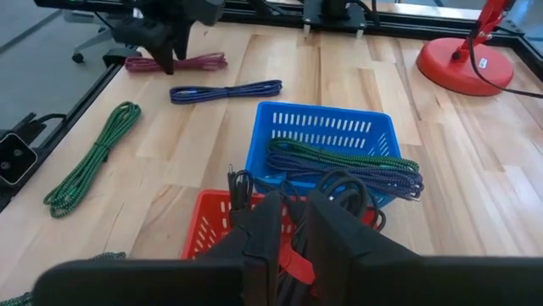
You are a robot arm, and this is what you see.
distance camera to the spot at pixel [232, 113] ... 0.39 metres
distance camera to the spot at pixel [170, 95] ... 0.40 metres
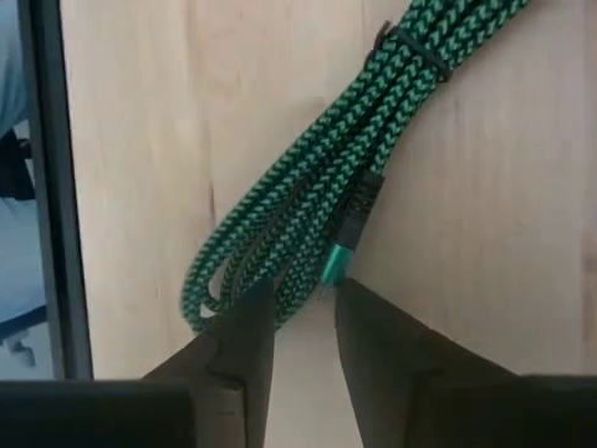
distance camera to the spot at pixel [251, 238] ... 0.11 metres
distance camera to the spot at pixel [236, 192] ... 0.11 metres
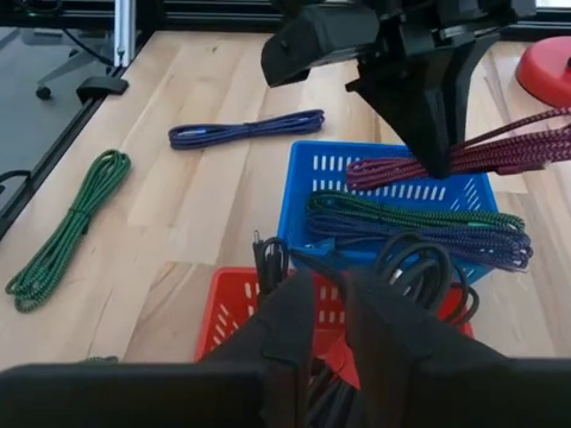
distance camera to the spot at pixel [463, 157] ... 0.22 metres
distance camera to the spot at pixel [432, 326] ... 0.07 metres
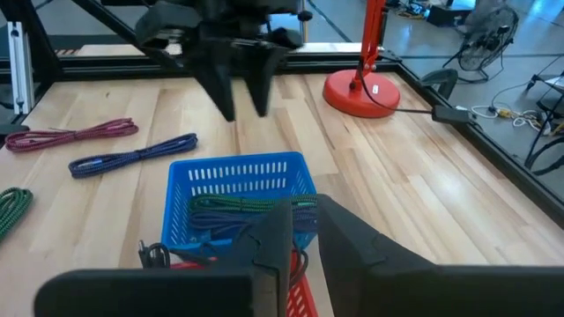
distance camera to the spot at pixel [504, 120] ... 2.24 metres
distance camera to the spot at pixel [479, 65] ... 2.83 metres
